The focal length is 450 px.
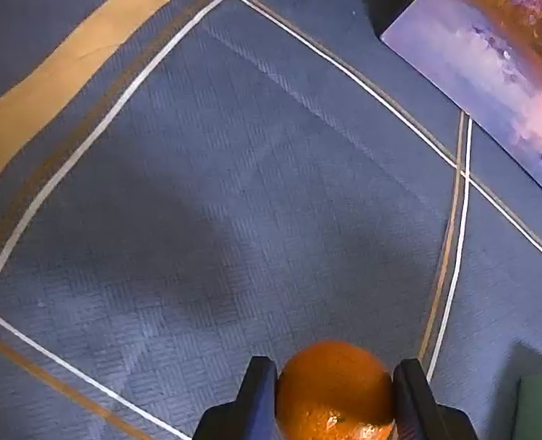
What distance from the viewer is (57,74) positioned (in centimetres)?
18.0

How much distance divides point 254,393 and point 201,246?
9.5 cm

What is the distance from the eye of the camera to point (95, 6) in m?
0.202

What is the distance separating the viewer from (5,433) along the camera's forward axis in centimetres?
12.2

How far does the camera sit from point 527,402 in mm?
226

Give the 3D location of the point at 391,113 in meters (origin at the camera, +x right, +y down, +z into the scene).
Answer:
(0.076, -0.070, 0.273)

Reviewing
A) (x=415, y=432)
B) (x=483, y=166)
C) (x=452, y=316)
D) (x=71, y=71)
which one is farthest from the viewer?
(x=483, y=166)

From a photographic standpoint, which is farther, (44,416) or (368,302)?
(368,302)

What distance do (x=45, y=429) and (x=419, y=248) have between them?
0.205 m

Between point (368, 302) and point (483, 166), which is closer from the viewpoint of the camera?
point (368, 302)

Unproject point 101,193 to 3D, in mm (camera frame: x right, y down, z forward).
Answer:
(-69, -11, 171)

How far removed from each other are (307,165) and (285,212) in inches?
1.24

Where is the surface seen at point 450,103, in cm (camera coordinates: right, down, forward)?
(13.8, -9.3, 31.9)

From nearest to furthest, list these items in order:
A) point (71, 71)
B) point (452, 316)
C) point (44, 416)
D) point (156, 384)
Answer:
point (44, 416) < point (156, 384) < point (71, 71) < point (452, 316)

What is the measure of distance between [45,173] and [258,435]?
5.26 inches

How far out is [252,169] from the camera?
0.208 meters

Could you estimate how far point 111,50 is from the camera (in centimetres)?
19.7

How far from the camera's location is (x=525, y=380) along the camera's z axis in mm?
240

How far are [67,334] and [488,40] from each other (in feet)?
1.046

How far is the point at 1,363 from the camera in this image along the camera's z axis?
0.131m

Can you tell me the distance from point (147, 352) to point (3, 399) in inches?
2.32

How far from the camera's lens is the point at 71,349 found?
14.5cm
